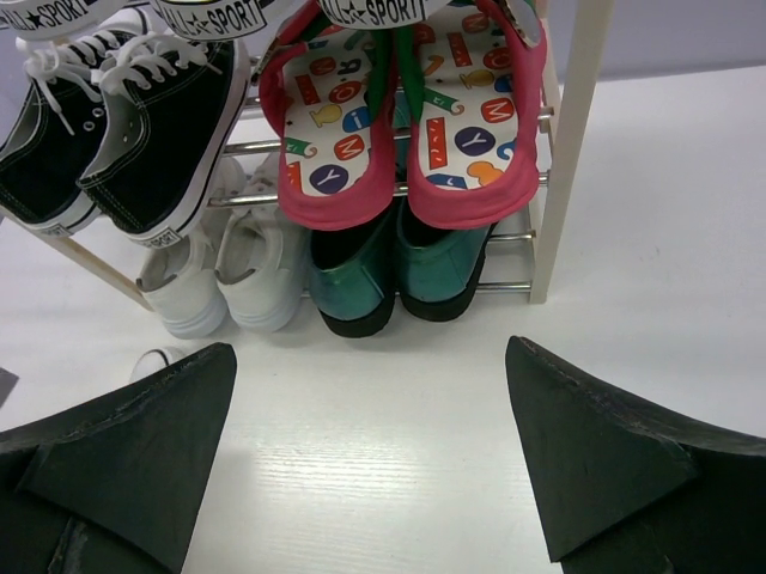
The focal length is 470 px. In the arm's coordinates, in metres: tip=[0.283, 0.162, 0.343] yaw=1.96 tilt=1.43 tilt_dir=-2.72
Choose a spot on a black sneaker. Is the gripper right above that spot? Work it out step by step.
Black sneaker: at (54, 140)
Where the gripper would land: (459, 497)
Offset right in the image ≈ -0.270 m
Offset up in the image ≈ 0.228 m
Image right, in the arm's axes = (cos(yaw), sin(yaw)) = (cos(1.96), sin(1.96)) = (-0.379, 0.925)
Image up, in the arm's axes = (-sin(yaw), cos(yaw)) = (-0.925, -0.379)
Move = offset right · image right + offset up · image up = -0.270 · (-0.379, 0.925) + 0.228 · (-0.925, -0.379) = (-0.109, -0.336) m
Goal = tip + move = (0.283, 0.162) + (-0.109, -0.336) = (0.174, -0.174) m
Distance to move = √((-0.109)² + (-0.336)²) = 0.353 m
Lined up (within 0.02 m)? 0.353 ≥ 0.02, so no
